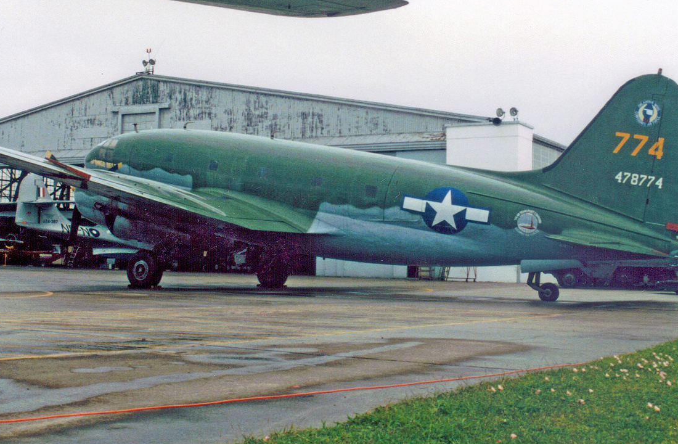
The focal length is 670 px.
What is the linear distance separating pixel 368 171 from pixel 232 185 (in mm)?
5141

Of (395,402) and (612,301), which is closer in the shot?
(395,402)

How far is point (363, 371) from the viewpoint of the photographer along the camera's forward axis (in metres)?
8.25

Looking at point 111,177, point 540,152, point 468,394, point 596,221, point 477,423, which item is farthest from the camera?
point 540,152

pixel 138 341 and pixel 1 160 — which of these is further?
pixel 1 160

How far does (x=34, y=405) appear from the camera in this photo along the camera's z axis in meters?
6.07

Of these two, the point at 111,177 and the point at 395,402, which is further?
the point at 111,177

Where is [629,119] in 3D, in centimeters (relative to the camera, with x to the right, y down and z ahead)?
(864, -305, 1997)

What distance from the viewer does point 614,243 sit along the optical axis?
1916 cm

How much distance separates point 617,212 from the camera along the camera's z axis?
65.5ft

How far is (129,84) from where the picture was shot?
51212 mm

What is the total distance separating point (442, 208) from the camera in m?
21.4

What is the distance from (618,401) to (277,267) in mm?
19918

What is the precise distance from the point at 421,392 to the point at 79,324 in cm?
802

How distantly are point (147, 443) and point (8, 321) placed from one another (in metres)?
9.09

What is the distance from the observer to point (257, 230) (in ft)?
74.7

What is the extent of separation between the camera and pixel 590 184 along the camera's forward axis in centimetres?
2047

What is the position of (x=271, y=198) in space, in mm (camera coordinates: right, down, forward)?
(-2414, -849, 24098)

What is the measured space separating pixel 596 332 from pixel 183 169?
16404 mm

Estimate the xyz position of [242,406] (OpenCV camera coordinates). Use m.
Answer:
(-0.89, 1.71, 6.25)

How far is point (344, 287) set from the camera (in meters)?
29.9

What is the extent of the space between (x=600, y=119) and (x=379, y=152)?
24267 millimetres

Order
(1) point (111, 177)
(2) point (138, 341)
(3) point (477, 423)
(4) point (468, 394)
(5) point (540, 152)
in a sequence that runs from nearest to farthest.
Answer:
(3) point (477, 423) < (4) point (468, 394) < (2) point (138, 341) < (1) point (111, 177) < (5) point (540, 152)
